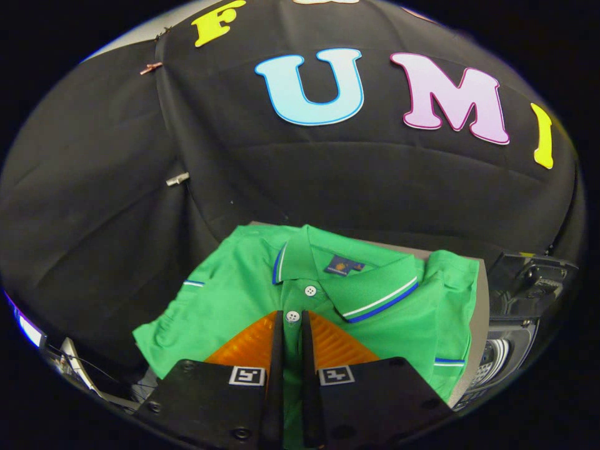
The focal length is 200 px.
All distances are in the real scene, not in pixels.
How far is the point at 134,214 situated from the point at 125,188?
0.13m

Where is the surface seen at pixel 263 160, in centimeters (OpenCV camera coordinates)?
(-13.7, -27.9, 72.1)

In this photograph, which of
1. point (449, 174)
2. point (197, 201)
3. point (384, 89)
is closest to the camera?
point (384, 89)

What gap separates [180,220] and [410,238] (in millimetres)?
994

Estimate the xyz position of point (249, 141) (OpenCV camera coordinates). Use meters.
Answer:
(-0.186, -0.359, 0.677)

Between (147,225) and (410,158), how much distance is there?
99.8 cm

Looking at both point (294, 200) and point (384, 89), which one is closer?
point (384, 89)

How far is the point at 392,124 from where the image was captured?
0.48 metres

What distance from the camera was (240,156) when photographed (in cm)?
73.8

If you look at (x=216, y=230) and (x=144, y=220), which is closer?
(x=144, y=220)

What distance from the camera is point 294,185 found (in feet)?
2.49

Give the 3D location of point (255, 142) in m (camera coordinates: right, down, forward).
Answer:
(-0.160, -0.349, 0.674)

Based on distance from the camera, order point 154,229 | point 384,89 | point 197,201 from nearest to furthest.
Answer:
point 384,89
point 154,229
point 197,201

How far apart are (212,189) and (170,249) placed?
36.5 centimetres

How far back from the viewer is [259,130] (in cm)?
63.5

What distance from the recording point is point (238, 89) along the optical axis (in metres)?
0.53

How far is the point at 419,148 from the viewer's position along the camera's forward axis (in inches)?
19.67

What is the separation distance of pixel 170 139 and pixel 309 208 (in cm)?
73.1

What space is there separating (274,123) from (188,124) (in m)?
0.42

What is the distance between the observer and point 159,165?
67.0cm

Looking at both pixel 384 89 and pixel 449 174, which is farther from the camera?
pixel 449 174

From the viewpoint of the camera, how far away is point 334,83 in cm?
44.4

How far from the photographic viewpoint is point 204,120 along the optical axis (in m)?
0.65
